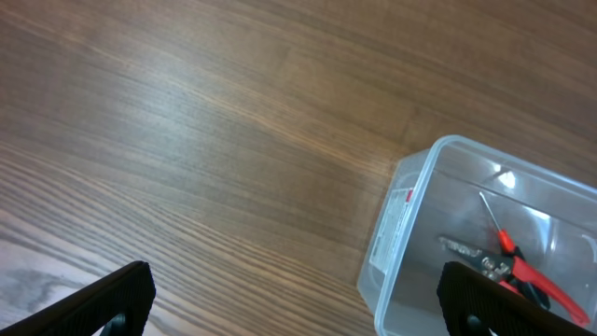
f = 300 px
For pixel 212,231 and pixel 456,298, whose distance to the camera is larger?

pixel 212,231

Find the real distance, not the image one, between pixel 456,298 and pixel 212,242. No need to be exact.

about 283 mm

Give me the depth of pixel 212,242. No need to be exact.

about 329 mm

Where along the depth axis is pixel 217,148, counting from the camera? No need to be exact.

about 335 mm

